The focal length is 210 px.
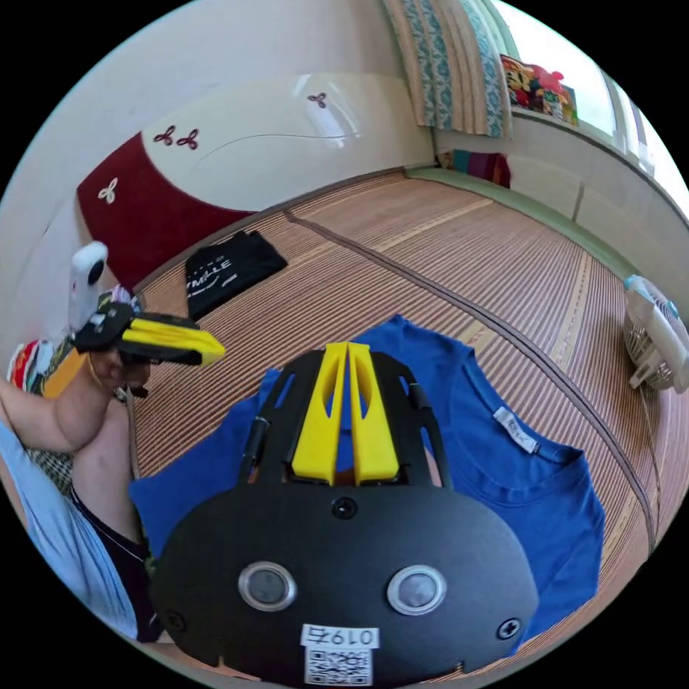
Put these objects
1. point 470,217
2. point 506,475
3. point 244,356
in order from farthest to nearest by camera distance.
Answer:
point 470,217, point 244,356, point 506,475

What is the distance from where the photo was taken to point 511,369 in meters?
0.334

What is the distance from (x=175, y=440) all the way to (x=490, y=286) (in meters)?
0.907

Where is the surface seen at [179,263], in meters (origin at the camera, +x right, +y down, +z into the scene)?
(-0.916, -0.450, 0.895)

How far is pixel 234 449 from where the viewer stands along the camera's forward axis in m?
0.340

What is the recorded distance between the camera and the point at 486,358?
1.182 feet

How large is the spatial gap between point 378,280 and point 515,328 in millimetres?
381

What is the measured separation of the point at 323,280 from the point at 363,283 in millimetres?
126

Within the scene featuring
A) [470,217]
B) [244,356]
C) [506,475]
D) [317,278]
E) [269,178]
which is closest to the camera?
[506,475]

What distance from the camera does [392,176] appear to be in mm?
1205

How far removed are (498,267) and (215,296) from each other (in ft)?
3.156

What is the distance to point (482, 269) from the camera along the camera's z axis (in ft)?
1.726

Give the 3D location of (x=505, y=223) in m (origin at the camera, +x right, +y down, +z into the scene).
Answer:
(0.736, -0.557, 0.691)

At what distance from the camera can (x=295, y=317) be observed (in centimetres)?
53.9

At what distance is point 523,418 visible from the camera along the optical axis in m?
0.276

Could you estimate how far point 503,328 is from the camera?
390 millimetres

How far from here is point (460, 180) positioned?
3.564 feet

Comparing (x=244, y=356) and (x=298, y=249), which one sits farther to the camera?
(x=298, y=249)

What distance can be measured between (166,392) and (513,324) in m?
0.936

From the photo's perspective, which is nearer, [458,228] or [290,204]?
[458,228]

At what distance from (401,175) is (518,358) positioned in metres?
1.565

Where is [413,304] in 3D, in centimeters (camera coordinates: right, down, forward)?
(17.0, -9.7, 48.9)

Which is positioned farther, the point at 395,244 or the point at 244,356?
the point at 395,244
